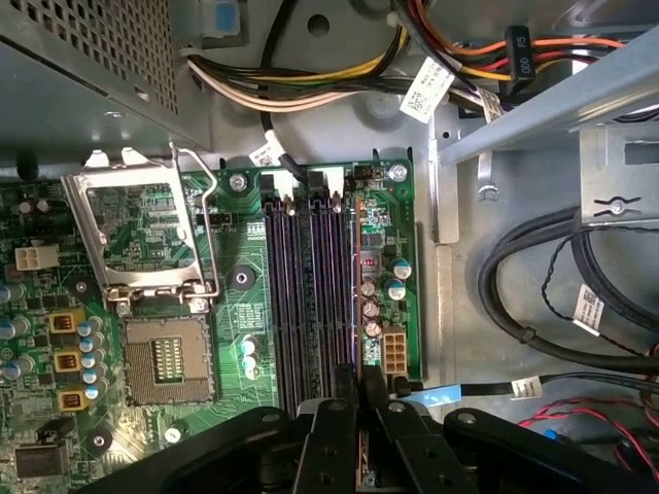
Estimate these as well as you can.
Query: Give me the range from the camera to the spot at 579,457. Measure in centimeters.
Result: 8.6 cm
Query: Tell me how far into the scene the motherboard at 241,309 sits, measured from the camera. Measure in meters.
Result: 0.189 m
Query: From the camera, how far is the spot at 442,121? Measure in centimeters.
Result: 18.6 cm
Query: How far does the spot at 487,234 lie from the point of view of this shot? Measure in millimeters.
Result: 200 mm
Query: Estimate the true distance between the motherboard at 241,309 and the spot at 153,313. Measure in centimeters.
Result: 4.1 cm
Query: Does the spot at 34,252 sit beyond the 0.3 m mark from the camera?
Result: no
